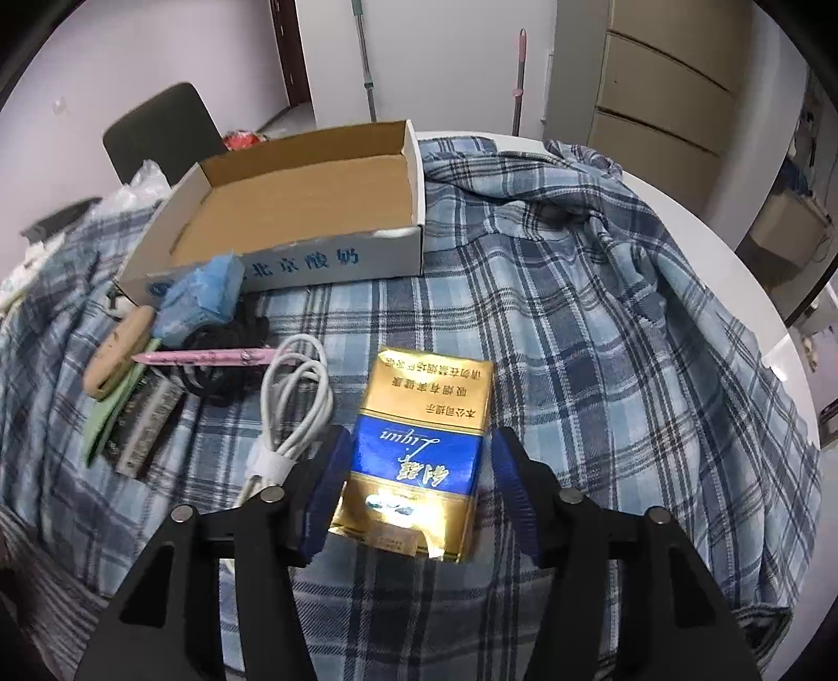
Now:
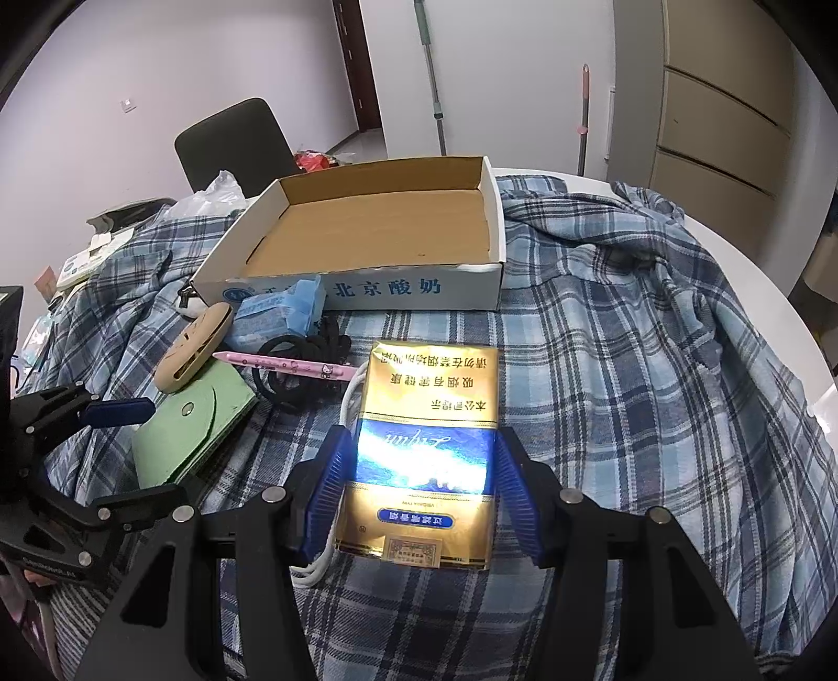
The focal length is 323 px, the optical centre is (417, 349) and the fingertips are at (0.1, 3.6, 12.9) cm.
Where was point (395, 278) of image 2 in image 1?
[310, 252]
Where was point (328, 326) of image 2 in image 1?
[245, 310]
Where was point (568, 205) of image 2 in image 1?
[495, 163]
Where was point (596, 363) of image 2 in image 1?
[529, 322]
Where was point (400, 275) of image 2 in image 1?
[316, 248]
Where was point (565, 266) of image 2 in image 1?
[492, 225]
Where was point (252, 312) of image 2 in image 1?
[173, 305]
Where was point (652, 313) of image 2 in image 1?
[588, 267]
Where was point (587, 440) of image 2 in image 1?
[524, 404]
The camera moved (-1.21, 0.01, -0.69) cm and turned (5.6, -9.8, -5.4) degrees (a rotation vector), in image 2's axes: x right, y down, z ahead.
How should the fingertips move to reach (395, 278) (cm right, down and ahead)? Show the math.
In image 1: (310, 252)
Lens distortion: too large to triangulate
Depth ~ 19.0 cm
Right of the camera = (x - centre x) * depth / focal length = (395 - 417) * 19.0 / 323 = -1.3 cm
Down from the camera = (y - centre y) * depth / focal length = (278 - 349) * 19.0 / 323 = -4.2 cm
From the fingertips = (right, down, depth) - fingertips = (-1.3, -4.2, 19.0) - (0.1, 3.6, 12.9) = (-1.4, -7.8, 6.1) cm
Would closing now pinch that exact spot? no
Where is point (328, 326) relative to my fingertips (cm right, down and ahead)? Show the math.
In image 1: (245, 310)
Lens distortion: too large to triangulate
Depth ~ 18.1 cm
Right of the camera = (x - centre x) * depth / focal length = (328 - 417) * 18.1 / 323 = -5.0 cm
Down from the camera = (y - centre y) * depth / focal length = (326 - 349) * 18.1 / 323 = -1.3 cm
From the fingertips = (right, down, depth) - fingertips = (-5.0, -1.3, 18.1) - (0.1, 3.6, 12.9) = (-5.1, -4.9, 5.2) cm
Would closing now pinch that exact spot? no
